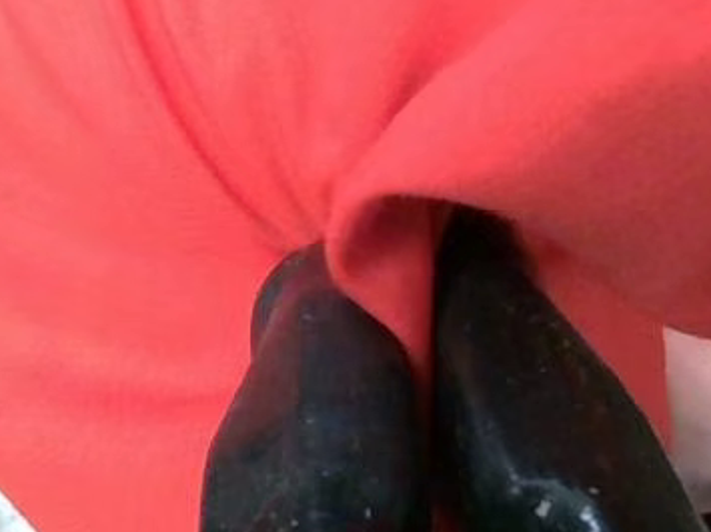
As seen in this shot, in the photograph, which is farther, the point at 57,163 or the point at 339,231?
the point at 57,163

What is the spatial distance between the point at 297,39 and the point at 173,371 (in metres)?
0.05

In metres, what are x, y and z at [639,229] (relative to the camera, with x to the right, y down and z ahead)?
(0.026, -0.003, 0.076)

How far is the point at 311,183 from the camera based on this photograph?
93 mm

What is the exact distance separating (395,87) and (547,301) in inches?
1.18

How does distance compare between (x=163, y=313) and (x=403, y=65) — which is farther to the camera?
(x=163, y=313)

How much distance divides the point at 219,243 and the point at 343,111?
0.106ft

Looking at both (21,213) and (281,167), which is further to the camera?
(21,213)

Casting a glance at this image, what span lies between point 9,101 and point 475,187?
9.2cm

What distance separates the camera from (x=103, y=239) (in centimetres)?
12.2

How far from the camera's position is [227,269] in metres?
0.11

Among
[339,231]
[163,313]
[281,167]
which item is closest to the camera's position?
[339,231]

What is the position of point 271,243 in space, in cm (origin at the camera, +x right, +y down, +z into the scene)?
(-1.1, -0.3, 10.5)

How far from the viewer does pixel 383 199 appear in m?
0.07

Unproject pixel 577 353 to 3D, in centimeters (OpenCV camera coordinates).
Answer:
(1.7, 0.7, 6.3)

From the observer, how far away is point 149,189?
11.5 centimetres

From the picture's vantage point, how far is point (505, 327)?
6.3cm

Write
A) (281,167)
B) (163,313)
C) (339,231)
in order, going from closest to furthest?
(339,231) → (281,167) → (163,313)

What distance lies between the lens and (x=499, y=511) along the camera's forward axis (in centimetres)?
5.7

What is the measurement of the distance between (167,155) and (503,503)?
7.4cm

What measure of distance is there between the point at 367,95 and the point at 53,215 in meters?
0.06

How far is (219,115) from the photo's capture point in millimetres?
103

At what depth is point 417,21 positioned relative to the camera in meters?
0.09
